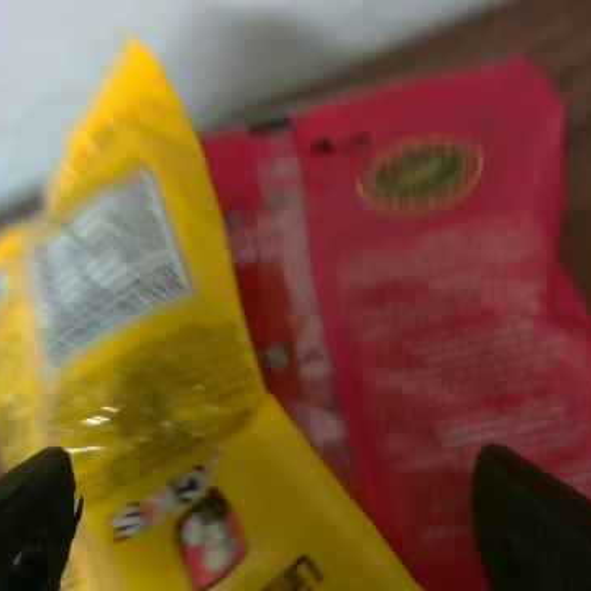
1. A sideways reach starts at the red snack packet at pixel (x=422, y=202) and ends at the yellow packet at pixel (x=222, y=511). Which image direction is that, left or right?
left
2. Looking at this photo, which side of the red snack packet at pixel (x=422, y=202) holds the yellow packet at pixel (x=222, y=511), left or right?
left
